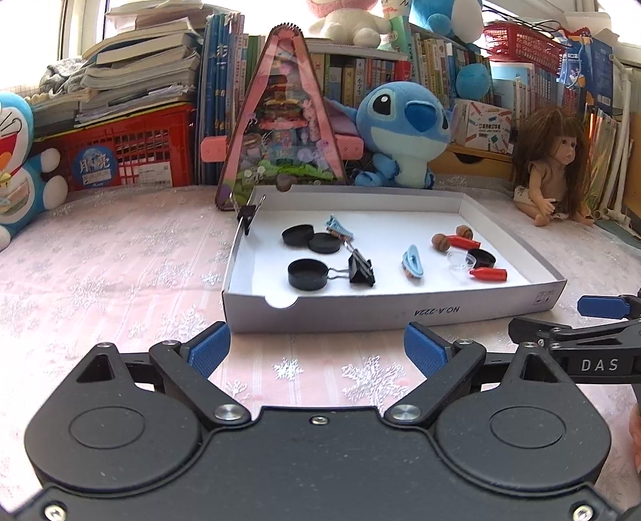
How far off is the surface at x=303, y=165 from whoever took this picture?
38.5 centimeters
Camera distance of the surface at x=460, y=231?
33.5 centimeters
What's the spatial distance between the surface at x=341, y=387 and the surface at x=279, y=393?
3.7 centimeters
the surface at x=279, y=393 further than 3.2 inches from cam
Yep
